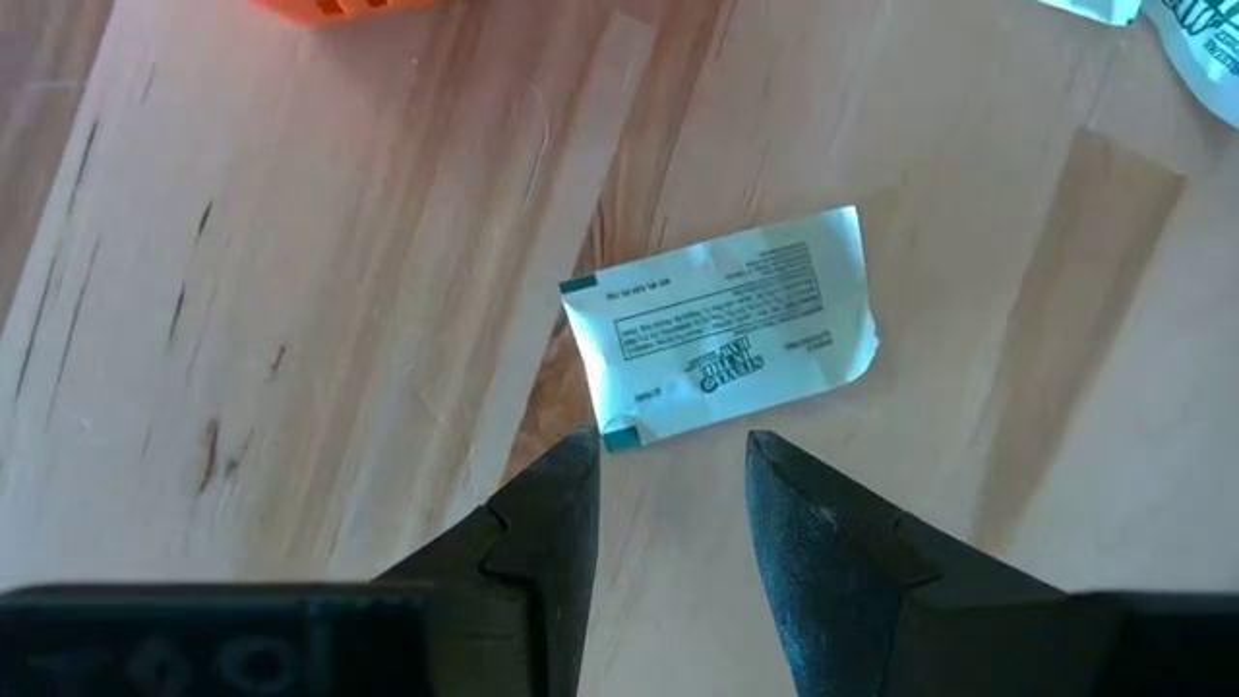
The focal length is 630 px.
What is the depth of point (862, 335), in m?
0.128
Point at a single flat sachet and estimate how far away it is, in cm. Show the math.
Position in the image: (721, 332)
Opposite edges: (585, 369), (865, 286)
Size in the image = sqrt((865 - 585)**2 + (369 - 286)**2) = 292 px
Physical size ~ 6.0 cm
Depth = focal length * physical size / size in the image = 630 * 6.0 / 292 = 12.9 cm
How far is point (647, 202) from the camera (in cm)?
12.1
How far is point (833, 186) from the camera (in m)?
0.128
